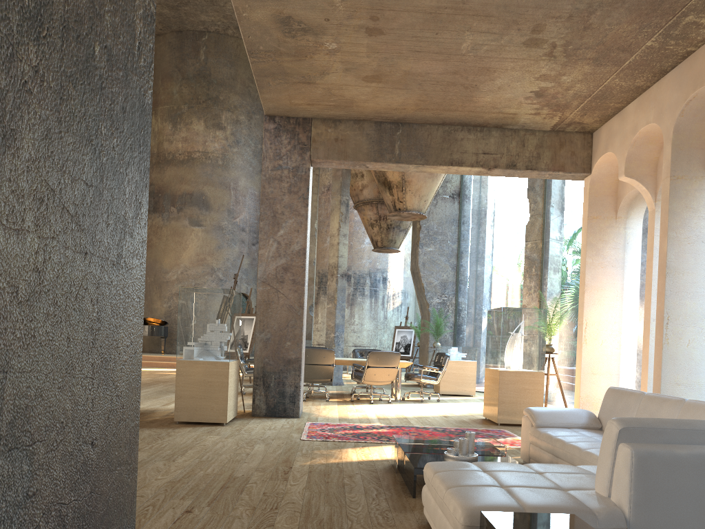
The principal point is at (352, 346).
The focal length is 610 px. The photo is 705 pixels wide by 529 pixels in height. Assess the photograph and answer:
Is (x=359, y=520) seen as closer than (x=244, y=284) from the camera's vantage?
Yes

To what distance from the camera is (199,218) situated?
827 inches

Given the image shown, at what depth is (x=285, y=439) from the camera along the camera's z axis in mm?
6052

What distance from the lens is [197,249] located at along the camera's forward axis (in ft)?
69.0

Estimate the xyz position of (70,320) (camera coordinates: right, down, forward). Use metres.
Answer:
(-0.40, -0.04, 0.86)

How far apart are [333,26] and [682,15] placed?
2.97 metres

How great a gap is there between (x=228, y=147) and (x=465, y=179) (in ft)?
36.4

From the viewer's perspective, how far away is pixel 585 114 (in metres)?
7.26

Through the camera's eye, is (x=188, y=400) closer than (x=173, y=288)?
Yes

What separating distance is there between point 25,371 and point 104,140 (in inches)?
16.4

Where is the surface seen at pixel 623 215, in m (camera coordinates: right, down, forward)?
(3.55, -1.71, 7.93)

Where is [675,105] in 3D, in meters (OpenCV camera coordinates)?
(3.18, -2.37, 5.96)

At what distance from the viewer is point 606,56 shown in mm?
5810

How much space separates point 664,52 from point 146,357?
16426 millimetres

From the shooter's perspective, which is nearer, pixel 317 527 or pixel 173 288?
pixel 317 527

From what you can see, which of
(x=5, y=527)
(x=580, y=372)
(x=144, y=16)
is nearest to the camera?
(x=5, y=527)

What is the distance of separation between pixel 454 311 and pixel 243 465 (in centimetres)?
1025

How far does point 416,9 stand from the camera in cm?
514

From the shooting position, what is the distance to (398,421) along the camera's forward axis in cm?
790

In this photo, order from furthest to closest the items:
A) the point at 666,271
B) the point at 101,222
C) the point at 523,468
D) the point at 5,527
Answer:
the point at 666,271 > the point at 523,468 > the point at 101,222 > the point at 5,527

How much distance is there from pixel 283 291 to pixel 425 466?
4.75 m

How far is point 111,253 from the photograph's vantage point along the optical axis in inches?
39.5

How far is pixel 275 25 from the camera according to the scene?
5.51 m
